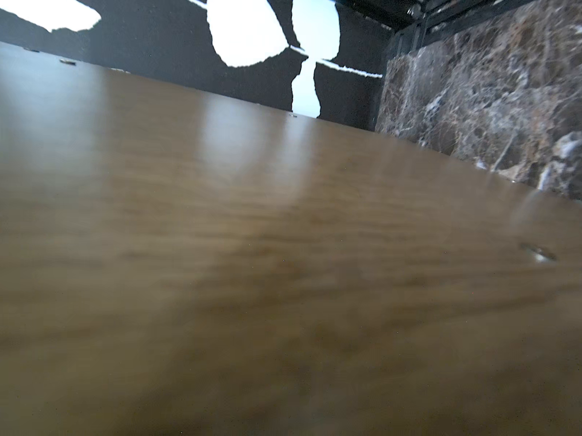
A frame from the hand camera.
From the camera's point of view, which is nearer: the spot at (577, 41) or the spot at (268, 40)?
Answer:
The spot at (577, 41).
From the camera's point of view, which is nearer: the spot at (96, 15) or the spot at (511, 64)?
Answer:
The spot at (511, 64).
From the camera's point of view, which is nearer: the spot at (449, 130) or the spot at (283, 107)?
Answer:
The spot at (449, 130).
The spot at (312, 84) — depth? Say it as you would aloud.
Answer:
Thirty-four centimetres.
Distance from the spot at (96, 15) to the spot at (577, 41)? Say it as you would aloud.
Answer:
Forty-one centimetres.
